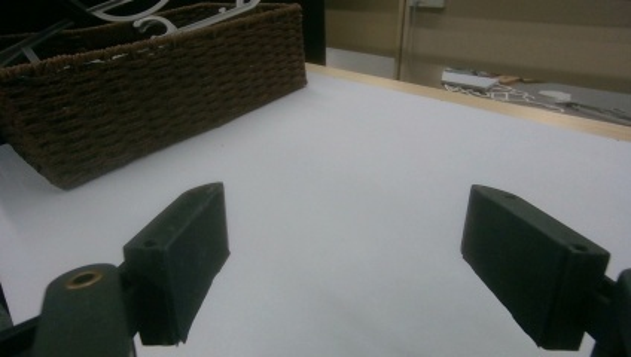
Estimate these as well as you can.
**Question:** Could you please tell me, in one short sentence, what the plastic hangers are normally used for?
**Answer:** They are normally used for hanging up clothes.

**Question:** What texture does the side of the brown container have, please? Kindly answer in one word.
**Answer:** Woven

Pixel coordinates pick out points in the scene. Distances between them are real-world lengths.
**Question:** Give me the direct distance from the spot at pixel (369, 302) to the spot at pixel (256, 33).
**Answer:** 0.38 m

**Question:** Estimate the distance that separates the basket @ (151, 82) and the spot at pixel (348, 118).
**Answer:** 0.24 m

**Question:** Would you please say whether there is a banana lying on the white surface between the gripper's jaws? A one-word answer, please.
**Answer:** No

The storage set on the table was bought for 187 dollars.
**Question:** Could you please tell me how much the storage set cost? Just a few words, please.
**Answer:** 187 dollars

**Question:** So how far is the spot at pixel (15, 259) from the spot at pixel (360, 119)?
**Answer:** 0.37 m

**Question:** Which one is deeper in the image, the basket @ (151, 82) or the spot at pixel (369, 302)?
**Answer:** the basket @ (151, 82)

